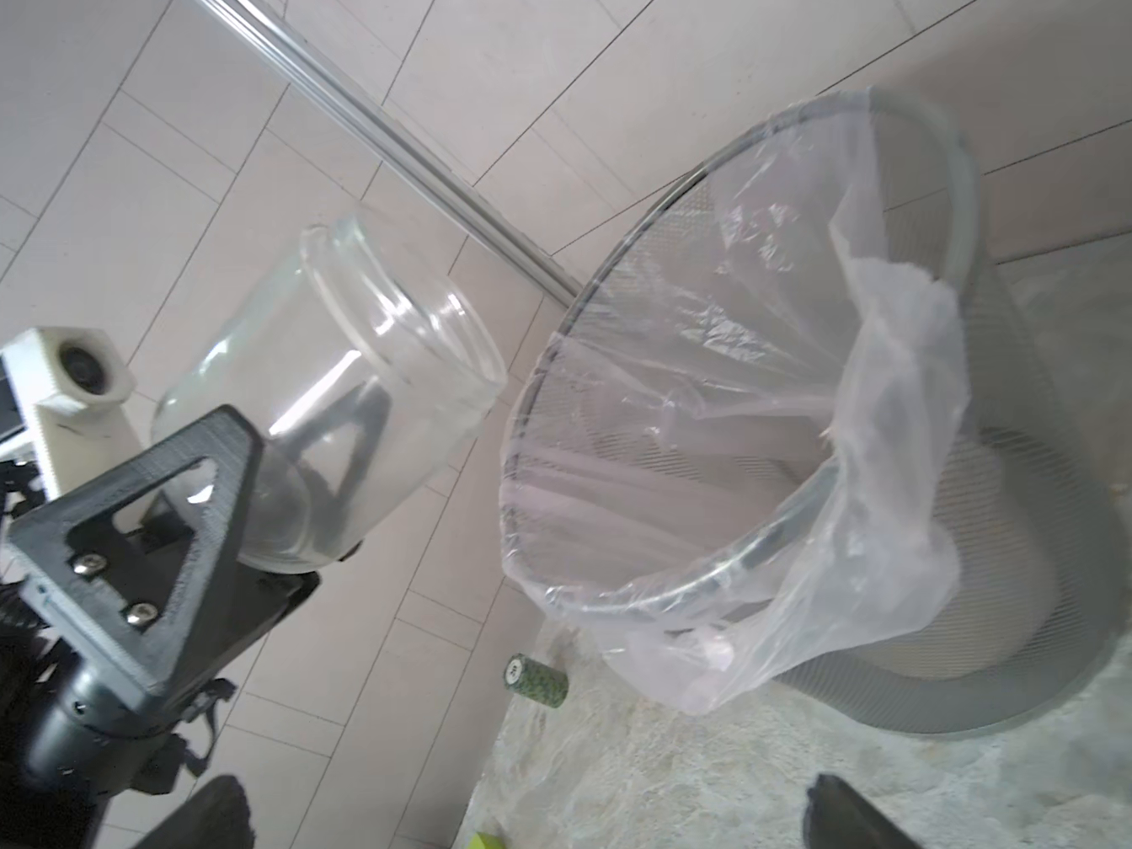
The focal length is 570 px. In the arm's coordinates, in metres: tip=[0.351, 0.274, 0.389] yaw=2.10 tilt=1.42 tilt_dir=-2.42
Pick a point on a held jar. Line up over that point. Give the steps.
Held jar: at (347, 380)
Where the gripper would land: below the image
Offset right in the image ~ -0.038 m
Offset up in the image ~ 0.125 m
Image right, in the arm's axes = (cos(yaw), sin(yaw)) = (cos(2.10), sin(2.10)) = (-0.505, 0.863)
Image up, in the arm's axes = (-sin(yaw), cos(yaw)) = (-0.863, -0.505)
Move = offset right * image right + offset up * image up = -0.038 * (-0.505, 0.863) + 0.125 * (-0.863, -0.505) = (-0.089, -0.096) m
Target = tip + move = (0.351, 0.274) + (-0.089, -0.096) = (0.262, 0.178) m
Distance to move = sqrt((-0.089)**2 + (-0.096)**2) = 0.131 m
Already lined up (within 0.02 m)? 0.131 >= 0.02, so no
